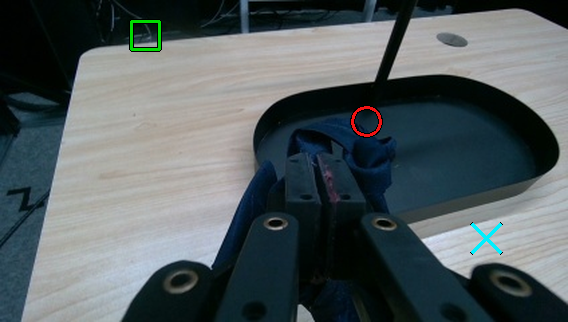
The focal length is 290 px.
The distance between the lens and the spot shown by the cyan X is 236 millimeters.
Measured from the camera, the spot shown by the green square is 1616 millimeters away.
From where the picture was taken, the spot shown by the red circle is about 318 millimeters away.
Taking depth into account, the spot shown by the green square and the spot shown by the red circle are 1694 millimeters apart.
